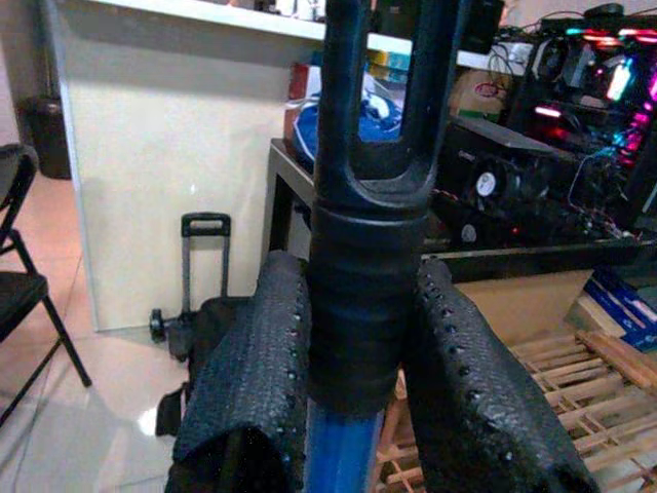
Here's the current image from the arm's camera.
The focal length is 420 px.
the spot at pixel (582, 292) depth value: 105.7 cm
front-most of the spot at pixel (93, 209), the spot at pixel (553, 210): The spot at pixel (553, 210)
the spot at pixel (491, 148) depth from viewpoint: 98.0 cm
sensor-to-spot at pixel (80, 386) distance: 113.2 cm
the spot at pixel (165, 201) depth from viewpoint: 122.4 cm
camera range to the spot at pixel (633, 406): 75.8 cm
